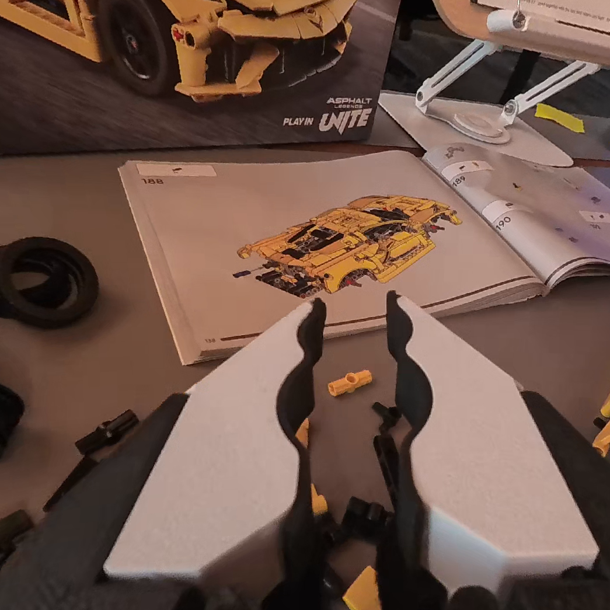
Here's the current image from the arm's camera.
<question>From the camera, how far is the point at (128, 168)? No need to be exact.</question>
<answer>36 cm</answer>
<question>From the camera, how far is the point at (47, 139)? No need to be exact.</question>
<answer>35 cm</answer>
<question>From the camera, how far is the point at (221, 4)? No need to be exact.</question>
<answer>35 cm</answer>
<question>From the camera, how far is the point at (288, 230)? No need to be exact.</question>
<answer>34 cm</answer>
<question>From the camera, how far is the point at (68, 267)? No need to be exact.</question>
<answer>26 cm</answer>
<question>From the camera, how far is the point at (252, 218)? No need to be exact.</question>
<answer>34 cm</answer>
